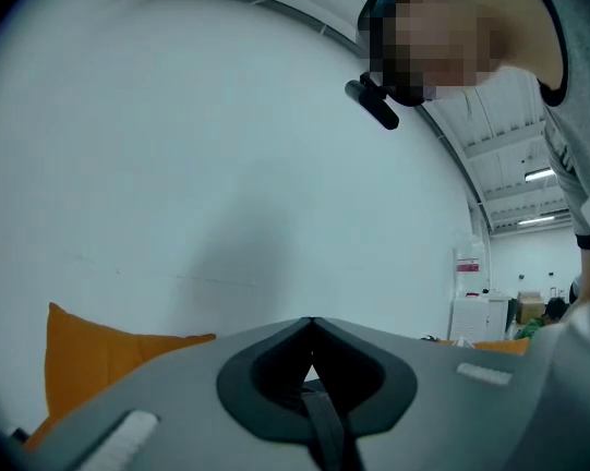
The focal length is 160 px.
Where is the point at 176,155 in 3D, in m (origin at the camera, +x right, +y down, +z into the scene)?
(-0.303, -0.204, 0.352)

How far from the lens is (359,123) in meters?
0.703

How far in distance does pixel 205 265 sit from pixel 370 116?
3.491 ft

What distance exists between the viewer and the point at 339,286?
19.39 inches

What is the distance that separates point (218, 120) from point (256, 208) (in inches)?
11.71

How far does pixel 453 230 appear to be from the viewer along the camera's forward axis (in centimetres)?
109.1

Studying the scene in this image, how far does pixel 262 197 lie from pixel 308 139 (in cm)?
29.6

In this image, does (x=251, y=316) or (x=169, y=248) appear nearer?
(x=169, y=248)

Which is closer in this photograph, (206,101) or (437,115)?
(206,101)

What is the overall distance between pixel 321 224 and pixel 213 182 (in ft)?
1.061

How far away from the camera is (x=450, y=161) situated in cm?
152.5

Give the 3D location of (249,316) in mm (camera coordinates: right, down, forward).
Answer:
(-113, 195, 367)

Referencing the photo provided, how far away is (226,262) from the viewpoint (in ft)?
1.217

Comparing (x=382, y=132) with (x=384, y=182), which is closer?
(x=384, y=182)

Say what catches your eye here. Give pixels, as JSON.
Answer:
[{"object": "dark strap", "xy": [326, 429]}]

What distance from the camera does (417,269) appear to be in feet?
2.329

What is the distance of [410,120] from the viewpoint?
42.47 inches

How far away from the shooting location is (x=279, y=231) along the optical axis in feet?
1.446
